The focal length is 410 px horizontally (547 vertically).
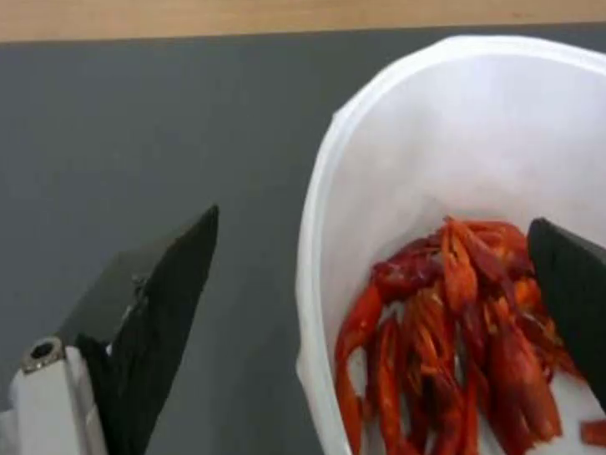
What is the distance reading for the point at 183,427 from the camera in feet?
0.665

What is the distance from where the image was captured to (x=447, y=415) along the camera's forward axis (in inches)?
6.54

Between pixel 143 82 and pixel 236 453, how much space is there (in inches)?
9.14

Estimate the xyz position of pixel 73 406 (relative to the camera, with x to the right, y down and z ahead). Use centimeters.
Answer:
(-3.9, 2.3, 7.2)

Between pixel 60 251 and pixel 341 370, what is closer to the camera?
pixel 341 370

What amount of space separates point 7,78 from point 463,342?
0.348 metres

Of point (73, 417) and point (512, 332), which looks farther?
point (512, 332)

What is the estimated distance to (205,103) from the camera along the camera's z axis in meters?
0.322

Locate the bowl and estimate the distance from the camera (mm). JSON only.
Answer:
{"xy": [541, 140], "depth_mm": 209}

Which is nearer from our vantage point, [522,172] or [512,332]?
[512,332]

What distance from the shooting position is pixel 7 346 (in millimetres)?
218

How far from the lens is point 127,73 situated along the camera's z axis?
13.17 inches

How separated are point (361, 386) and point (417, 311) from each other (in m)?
0.038

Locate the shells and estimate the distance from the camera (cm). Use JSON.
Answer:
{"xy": [450, 348], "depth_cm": 17.9}

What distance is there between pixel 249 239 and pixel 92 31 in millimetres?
221

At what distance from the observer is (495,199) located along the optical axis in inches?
8.75

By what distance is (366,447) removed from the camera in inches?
7.17

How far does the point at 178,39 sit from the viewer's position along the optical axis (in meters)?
0.359

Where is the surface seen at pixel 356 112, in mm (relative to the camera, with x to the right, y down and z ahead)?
(23, -37, 173)
